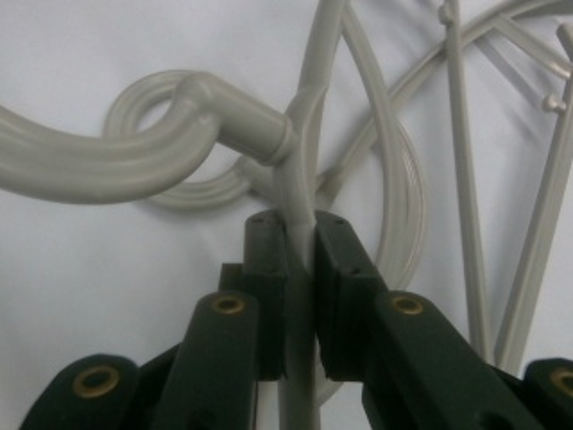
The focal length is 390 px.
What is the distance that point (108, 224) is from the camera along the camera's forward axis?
0.141m

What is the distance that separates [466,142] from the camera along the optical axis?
206 millimetres

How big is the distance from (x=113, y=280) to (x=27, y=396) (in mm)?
44

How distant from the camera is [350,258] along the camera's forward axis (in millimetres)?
80

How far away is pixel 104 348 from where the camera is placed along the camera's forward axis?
129mm

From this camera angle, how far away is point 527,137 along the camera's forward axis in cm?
22.1

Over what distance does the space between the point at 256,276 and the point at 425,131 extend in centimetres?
15.7

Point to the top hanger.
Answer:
[299,192]

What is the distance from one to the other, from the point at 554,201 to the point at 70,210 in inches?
9.04

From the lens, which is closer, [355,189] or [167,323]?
[167,323]

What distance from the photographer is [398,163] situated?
18.4 centimetres

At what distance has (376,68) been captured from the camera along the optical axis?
0.195 meters

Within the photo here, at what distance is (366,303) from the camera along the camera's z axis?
0.074 m

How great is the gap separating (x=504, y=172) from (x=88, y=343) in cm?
20.7

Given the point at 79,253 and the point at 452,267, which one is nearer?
the point at 79,253

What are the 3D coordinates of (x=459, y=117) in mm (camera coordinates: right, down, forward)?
(89, -51, 209)

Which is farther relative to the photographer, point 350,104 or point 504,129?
point 504,129

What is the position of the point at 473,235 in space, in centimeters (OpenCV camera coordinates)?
(8.7, 1.0, 18.9)
